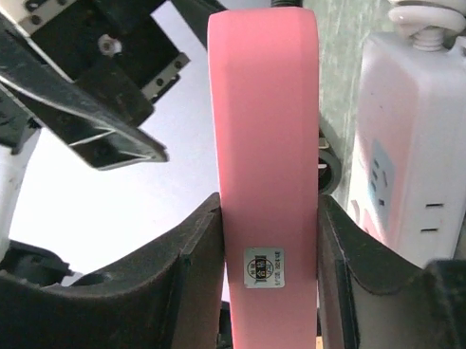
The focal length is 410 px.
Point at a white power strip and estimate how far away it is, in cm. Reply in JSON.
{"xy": [427, 90], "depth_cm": 14.8}
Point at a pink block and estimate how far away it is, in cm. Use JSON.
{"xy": [262, 40], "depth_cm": 11.1}
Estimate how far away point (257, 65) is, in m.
0.113
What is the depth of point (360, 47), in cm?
33.0
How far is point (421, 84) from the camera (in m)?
0.150
